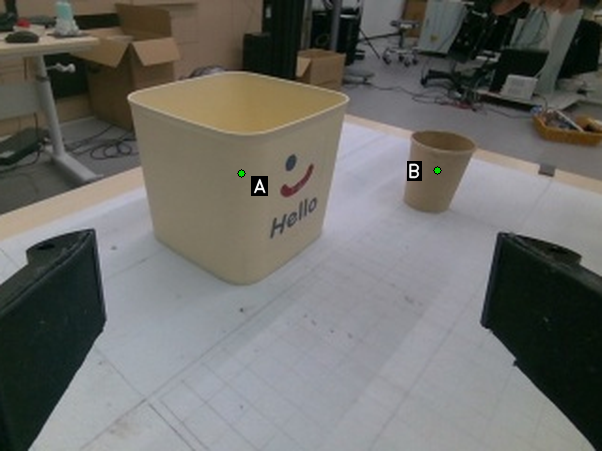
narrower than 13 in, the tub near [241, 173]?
Yes

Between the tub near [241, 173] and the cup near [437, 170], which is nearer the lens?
tub

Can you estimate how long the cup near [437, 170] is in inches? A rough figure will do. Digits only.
4

